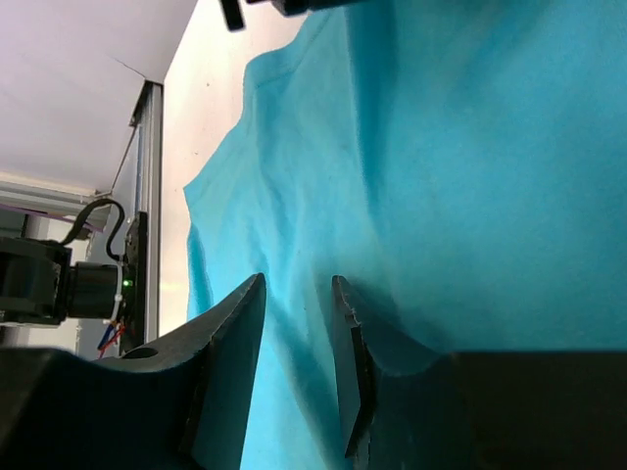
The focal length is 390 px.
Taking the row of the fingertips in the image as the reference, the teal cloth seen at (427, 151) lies above it.
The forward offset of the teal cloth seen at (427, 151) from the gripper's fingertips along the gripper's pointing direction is 0.9 inches.
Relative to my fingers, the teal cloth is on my right.
